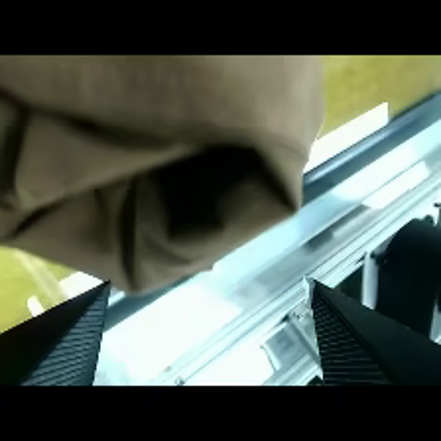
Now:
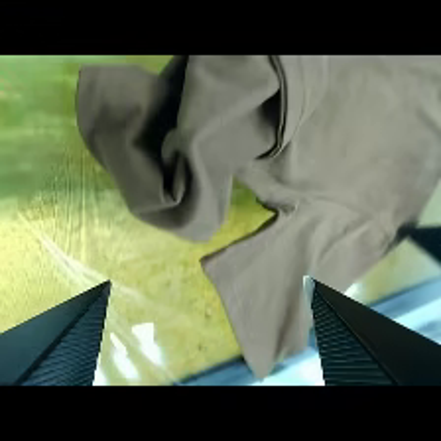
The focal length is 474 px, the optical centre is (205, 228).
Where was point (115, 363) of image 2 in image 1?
out of view
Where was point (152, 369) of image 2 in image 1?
out of view
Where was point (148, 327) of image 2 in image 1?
out of view
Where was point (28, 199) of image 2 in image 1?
out of view
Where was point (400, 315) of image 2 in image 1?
[327, 188]
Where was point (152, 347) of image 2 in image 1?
out of view
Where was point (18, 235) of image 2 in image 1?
out of view
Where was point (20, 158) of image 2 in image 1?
out of view
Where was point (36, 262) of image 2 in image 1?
out of view
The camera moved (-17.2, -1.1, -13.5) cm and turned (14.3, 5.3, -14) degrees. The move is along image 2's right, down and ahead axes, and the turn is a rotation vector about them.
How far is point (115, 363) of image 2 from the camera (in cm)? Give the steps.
In image 1: out of view, so can't triangulate
Depth ~ 33.6 cm
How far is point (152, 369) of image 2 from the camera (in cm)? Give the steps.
In image 1: out of view, so can't triangulate
Depth ~ 36.0 cm
